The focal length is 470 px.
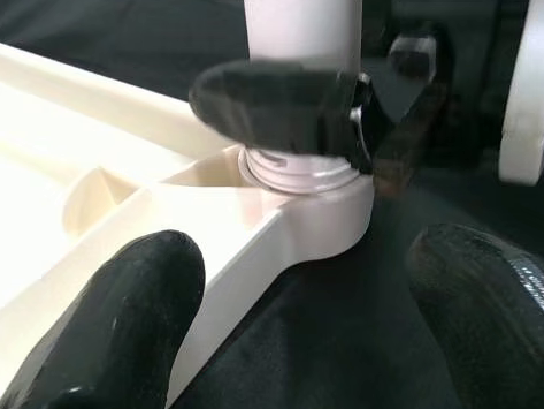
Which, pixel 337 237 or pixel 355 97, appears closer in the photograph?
pixel 355 97

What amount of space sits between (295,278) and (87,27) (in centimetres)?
27.1

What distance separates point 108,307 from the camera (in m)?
0.066

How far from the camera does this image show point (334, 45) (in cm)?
12.8

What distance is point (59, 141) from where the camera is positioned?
0.698ft

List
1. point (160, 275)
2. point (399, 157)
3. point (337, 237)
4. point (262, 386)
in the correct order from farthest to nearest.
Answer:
point (337, 237) → point (262, 386) → point (399, 157) → point (160, 275)

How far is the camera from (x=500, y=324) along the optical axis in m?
0.067

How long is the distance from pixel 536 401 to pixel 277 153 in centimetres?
10.1

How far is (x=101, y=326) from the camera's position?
0.063 meters

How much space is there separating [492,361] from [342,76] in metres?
0.076

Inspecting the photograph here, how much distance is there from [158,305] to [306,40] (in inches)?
3.30

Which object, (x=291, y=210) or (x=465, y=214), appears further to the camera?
(x=465, y=214)

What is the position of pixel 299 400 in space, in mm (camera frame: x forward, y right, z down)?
(135, 8, 58)

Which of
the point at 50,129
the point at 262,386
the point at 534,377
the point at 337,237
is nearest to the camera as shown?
the point at 534,377

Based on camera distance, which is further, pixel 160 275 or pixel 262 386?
pixel 262 386

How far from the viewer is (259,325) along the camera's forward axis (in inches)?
6.11

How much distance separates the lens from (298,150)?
0.431ft

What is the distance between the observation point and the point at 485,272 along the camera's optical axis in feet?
0.240

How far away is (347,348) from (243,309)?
1.43 inches

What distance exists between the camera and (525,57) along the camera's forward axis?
98 millimetres

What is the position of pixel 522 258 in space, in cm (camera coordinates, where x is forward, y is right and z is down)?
(7.4, 4.0, 0.9)

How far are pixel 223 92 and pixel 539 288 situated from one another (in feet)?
0.319

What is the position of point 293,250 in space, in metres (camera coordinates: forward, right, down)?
(0.167, 0.008, 0.017)
